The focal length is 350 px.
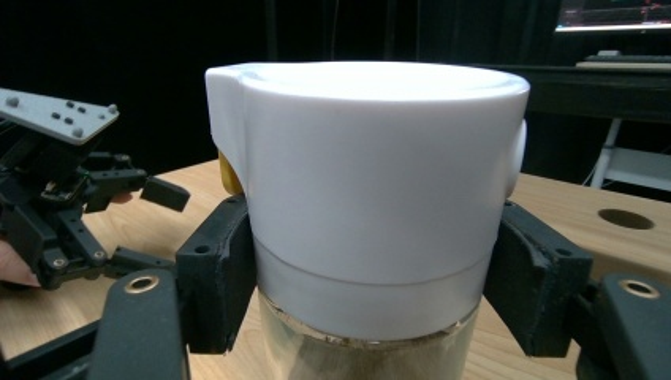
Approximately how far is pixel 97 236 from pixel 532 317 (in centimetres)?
40.0

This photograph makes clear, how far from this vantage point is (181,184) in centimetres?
47.1

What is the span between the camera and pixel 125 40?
849 mm

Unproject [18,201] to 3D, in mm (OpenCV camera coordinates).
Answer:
(-211, 8, 227)

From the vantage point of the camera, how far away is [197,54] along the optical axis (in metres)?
1.002

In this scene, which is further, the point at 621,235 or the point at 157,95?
the point at 157,95

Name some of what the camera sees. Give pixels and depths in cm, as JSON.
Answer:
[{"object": "jar", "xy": [372, 197], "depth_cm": 5.7}]

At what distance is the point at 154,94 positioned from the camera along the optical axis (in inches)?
36.66

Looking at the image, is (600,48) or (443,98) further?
(600,48)

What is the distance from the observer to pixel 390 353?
0.070 m

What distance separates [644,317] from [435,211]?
0.037 m

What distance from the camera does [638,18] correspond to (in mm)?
1236

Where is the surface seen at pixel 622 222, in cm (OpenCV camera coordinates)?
(28.2, 3.2, 33.5)

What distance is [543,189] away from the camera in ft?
1.355

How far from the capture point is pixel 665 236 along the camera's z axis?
0.309 meters

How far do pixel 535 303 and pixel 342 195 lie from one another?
46mm

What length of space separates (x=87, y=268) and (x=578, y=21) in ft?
5.696

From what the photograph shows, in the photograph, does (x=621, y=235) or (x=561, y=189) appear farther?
(x=561, y=189)
